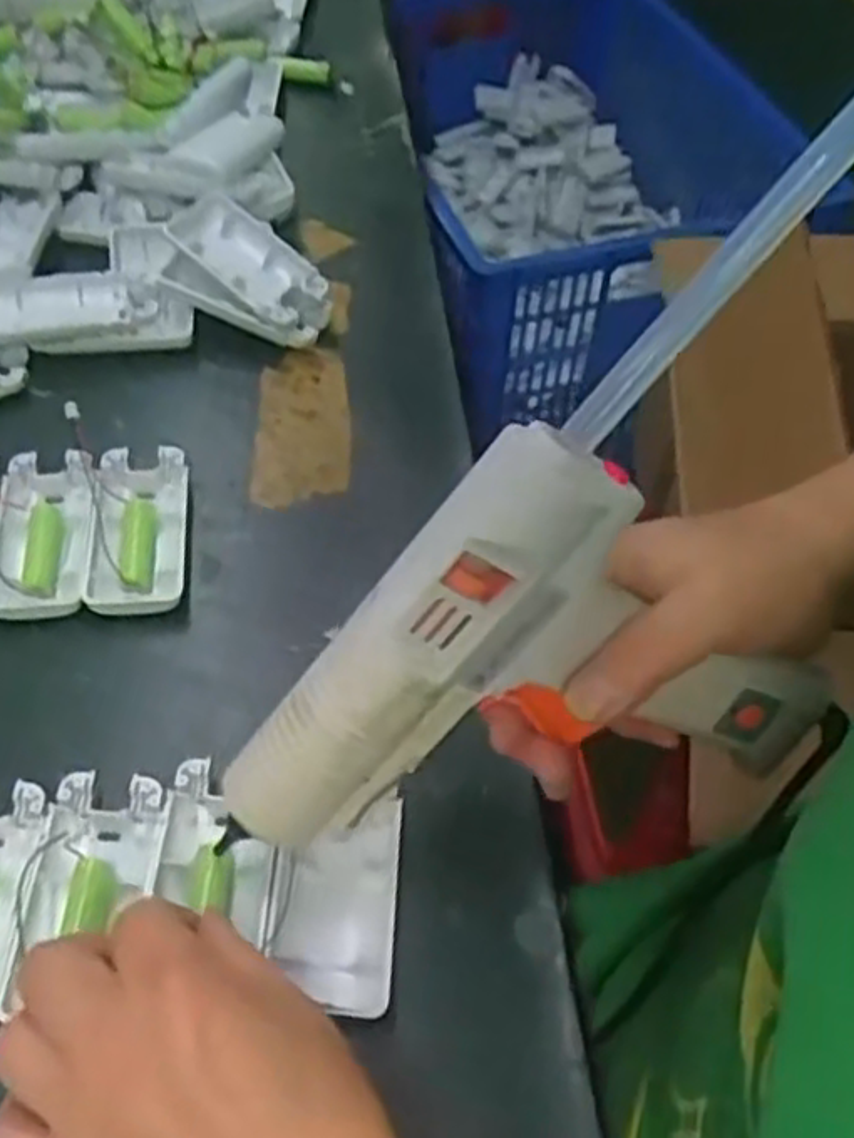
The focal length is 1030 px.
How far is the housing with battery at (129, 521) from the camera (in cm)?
49.5
